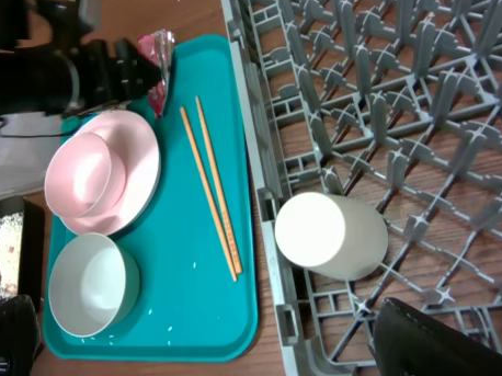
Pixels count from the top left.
distance camera to the pale pink bowl @ (x=87, y=174) - 50.3 cm
fingertip-to-pink plate @ (x=121, y=126) distance - 44.2 cm
the small white cup @ (x=330, y=227) offset from the gripper tips along pointing direction - 15.0 cm
required lateral move for the pale pink bowl @ (x=87, y=174) - Left
the small white cup @ (x=330, y=227) offset left or right of the jaws - 9.0 cm to the right
